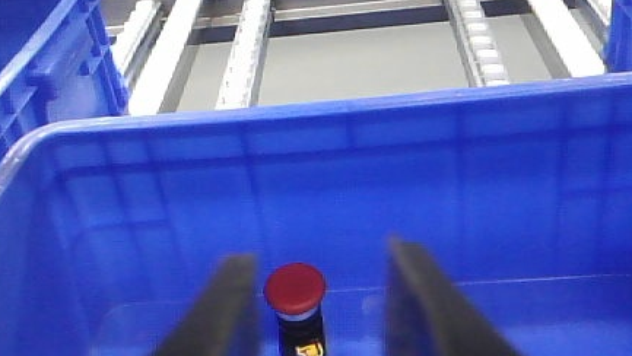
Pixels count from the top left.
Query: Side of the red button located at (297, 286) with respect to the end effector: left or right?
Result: left
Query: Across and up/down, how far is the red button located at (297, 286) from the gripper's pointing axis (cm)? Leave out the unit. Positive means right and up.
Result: -1.1, -19.1
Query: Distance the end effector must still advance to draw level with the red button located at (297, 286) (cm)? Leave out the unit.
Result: 28.0
